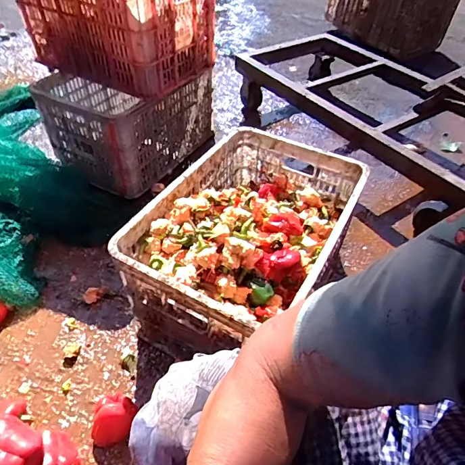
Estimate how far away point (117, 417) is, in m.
0.672
